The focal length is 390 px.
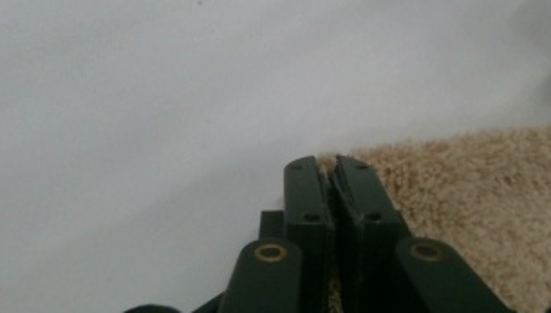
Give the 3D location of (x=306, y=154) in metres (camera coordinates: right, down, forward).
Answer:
(0.010, -0.001, 0.130)

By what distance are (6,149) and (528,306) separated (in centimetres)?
15.0

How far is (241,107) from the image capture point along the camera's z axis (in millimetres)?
134

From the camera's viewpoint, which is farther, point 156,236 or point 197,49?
point 197,49

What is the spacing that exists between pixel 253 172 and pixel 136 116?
4.2 centimetres

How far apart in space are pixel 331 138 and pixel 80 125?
80 mm

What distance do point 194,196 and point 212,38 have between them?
0.199 feet

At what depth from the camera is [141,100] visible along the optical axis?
0.425 ft

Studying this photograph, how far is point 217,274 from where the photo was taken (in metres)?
0.11

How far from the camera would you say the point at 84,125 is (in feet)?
0.40

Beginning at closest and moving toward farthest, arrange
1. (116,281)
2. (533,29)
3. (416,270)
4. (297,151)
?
(416,270) < (116,281) < (297,151) < (533,29)

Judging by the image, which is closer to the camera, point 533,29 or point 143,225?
point 143,225

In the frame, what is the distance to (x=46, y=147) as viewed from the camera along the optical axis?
4.65 inches

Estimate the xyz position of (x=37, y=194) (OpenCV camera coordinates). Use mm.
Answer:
(-67, 11, 112)

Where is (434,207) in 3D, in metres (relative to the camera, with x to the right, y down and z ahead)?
(0.044, 0.014, 0.107)

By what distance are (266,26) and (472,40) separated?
0.291ft

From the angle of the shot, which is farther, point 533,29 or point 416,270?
point 533,29

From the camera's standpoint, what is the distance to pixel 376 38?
15.7 centimetres

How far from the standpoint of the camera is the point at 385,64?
0.500 feet

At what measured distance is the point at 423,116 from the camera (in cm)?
14.5

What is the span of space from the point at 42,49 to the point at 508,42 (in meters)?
0.18

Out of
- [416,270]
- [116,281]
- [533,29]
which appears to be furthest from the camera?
[533,29]

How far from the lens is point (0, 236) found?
0.11 metres
